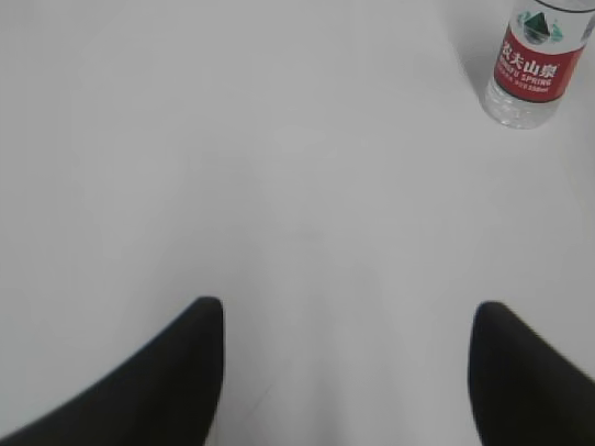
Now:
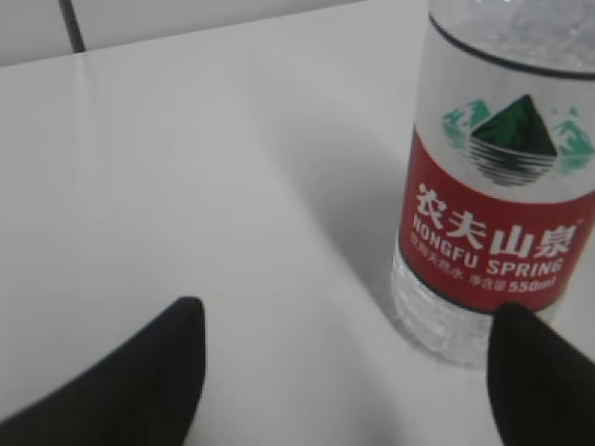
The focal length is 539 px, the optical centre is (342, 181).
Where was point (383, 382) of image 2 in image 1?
[471, 121]
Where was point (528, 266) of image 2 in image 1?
[536, 79]
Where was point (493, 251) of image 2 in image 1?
[524, 70]
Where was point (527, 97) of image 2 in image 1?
[542, 13]
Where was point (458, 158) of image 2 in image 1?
[519, 31]
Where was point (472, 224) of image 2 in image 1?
[519, 58]
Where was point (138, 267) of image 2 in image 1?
[380, 61]
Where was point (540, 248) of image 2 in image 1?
[541, 72]
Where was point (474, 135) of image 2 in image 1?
[525, 23]
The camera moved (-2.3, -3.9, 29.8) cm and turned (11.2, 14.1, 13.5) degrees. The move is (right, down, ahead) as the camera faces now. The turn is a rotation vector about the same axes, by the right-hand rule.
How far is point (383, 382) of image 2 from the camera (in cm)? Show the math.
Same point in image 1: (471, 121)
Lens distortion: small
Without the rotation = (471, 121) rotated by (-11.2, -14.1, -13.5) degrees = (332, 214)
Parallax in y = 214 - 382 = -168 px
Pixels from centre = 214 - 181 = 33 px
Depth = (focal length × move down - pixels from centre × move ahead) / parallax = (539 × (-3.9) - 33 × 29.8) / (-168) = (-2102.1 - 983.4) / (-168) = -3085.5 / (-168) = 18.4 cm
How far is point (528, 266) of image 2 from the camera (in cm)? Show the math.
Same point in image 1: (536, 79)
Lens distortion: small
Without the rotation = (536, 79) rotated by (-11.2, -14.1, -13.5) degrees = (379, 163)
Parallax in x = 379 - 528 = -149 px
Pixels from centre = 379 - 342 = 37 px
Depth = (focal length × move right - pixels from centre × move ahead) / parallax = (539 × (-2.3) - 37 × 29.8) / (-149) = (-1239.7 - 1102.6) / (-149) = -2342.3 / (-149) = 15.7 cm
